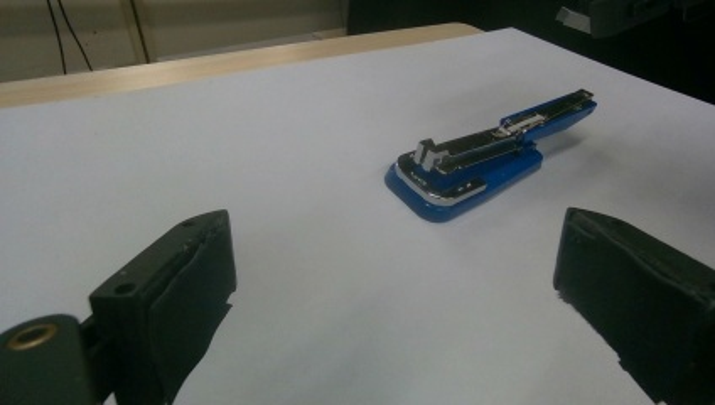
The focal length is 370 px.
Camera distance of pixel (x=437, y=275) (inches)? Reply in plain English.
Depth: 8.1 in.
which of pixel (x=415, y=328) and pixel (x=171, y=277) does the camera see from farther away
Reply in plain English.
Pixel (x=415, y=328), I'd say.
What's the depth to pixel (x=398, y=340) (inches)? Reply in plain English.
Estimated at 6.9 in.
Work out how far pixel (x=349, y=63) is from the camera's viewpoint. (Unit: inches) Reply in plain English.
Close to 16.0 in.
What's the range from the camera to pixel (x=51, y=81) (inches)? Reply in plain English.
13.6 in.
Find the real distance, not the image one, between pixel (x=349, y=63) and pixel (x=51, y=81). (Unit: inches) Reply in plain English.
Close to 11.5 in.
